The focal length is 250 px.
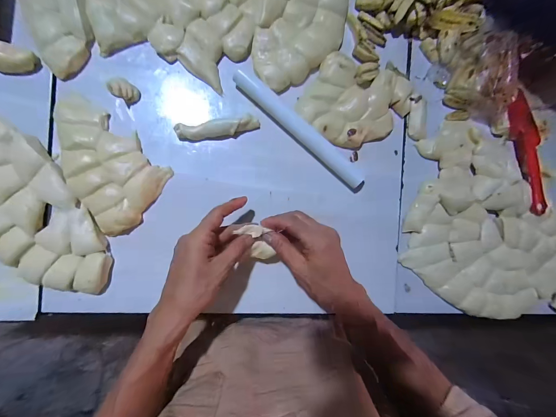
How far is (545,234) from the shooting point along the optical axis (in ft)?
1.332

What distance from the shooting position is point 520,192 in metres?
0.392

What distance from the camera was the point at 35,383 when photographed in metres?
0.646

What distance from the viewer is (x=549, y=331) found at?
1.397ft

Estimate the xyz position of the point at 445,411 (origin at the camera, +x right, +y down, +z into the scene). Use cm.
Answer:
(18.6, 22.7, 27.8)

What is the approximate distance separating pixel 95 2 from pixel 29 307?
396 millimetres

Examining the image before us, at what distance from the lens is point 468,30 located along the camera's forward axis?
0.375 m

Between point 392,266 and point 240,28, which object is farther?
point 392,266

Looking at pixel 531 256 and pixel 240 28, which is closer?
pixel 240 28

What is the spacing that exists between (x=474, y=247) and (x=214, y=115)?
0.446 m

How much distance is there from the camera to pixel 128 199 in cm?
32.5

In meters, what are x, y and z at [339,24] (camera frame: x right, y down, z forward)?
(0.089, -0.269, 0.365)

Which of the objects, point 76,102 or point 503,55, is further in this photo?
point 503,55

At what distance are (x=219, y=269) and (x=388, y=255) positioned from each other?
26.7cm

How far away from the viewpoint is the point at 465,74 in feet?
1.259

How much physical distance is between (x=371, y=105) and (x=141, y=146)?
328mm

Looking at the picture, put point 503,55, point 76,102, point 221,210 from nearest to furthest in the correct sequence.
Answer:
point 221,210 → point 76,102 → point 503,55

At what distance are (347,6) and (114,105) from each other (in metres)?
0.366

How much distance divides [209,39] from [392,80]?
26.8 centimetres

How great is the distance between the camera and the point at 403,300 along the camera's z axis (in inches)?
15.64

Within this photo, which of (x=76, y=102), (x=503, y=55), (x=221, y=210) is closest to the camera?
(x=221, y=210)

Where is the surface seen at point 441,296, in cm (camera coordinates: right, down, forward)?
(26.2, 14.1, 40.0)

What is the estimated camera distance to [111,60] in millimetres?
336
